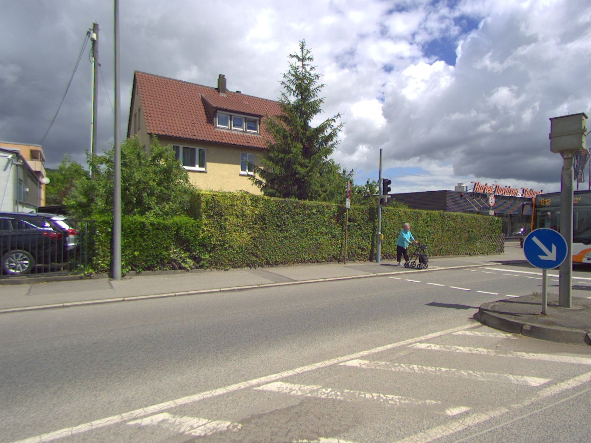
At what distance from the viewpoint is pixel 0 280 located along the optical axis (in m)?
7.95

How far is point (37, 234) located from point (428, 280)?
9.92 metres

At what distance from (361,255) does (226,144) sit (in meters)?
14.1

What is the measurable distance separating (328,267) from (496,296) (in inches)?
201

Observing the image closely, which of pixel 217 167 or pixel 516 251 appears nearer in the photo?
pixel 516 251

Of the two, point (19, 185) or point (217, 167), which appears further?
point (19, 185)

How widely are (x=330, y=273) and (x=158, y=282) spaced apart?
179 inches

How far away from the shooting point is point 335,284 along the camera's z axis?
8960 millimetres

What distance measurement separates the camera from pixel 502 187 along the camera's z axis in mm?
34589

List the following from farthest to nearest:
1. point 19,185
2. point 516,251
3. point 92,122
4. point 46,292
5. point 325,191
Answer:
point 19,185, point 325,191, point 92,122, point 46,292, point 516,251

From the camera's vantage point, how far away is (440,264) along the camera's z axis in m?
13.0

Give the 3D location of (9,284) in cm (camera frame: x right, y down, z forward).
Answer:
(-597, 127, 770)

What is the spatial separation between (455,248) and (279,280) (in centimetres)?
1146

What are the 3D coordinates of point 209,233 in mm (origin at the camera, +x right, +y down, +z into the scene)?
(-2447, 333, 10468)

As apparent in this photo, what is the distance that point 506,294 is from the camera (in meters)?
6.64

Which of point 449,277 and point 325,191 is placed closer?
point 449,277

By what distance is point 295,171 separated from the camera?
653 inches

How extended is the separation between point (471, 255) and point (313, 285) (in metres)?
11.1

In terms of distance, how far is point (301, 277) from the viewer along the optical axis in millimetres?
9905

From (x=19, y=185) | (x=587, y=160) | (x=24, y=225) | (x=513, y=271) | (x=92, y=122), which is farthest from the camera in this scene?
(x=587, y=160)

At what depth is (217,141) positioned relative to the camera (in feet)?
78.0

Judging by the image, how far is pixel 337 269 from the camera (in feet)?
37.2

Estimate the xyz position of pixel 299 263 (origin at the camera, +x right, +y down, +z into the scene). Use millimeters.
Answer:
(128, 1355, 12128)
